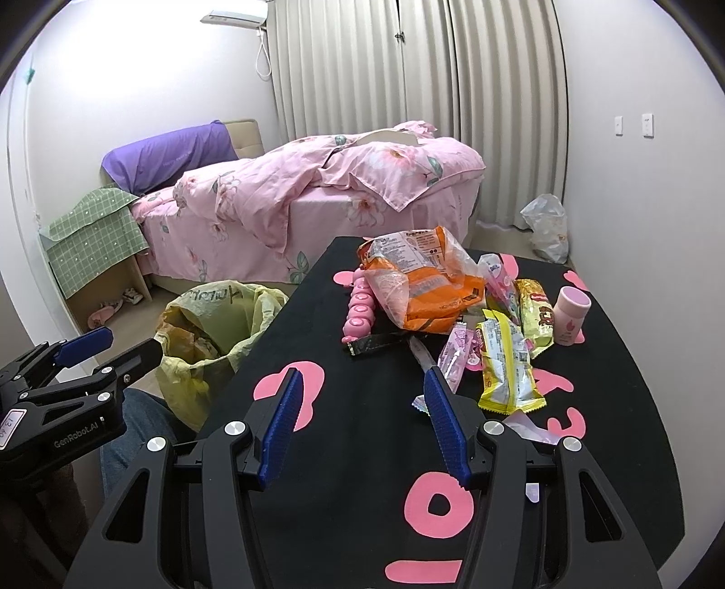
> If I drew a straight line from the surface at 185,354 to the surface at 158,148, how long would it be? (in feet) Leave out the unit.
6.5
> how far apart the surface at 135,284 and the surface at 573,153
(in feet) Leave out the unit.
10.6
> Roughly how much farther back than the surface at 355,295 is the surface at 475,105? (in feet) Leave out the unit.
4.2
